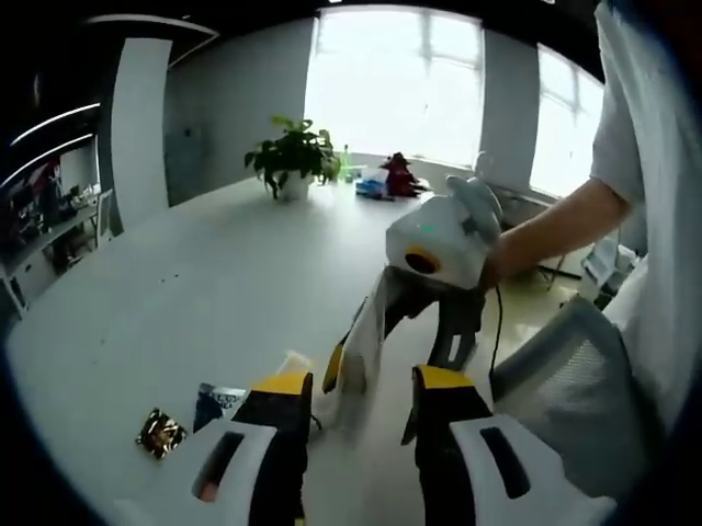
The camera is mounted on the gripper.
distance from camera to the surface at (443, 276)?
~16.0 cm.
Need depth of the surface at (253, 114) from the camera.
~208.8 cm.
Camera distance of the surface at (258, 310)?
~34.5 cm.
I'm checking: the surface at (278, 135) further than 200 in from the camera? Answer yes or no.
No.
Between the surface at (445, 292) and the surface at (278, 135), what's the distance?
~265.4 cm.
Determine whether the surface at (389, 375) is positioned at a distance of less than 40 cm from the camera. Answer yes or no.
Yes.
